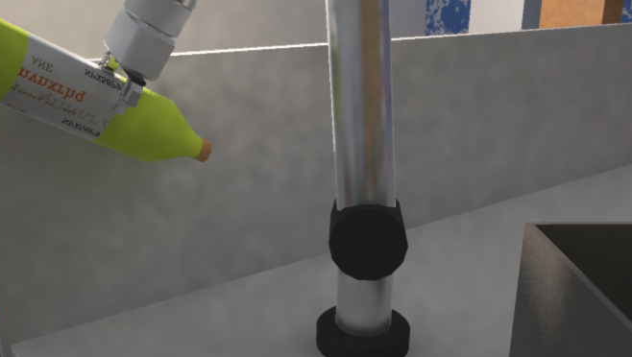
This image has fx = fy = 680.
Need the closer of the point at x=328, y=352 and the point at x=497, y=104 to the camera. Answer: The point at x=328, y=352, by the look of it.
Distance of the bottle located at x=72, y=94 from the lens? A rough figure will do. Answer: Estimated at 765 mm.
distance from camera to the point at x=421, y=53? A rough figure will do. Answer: 1237 mm, roughly.
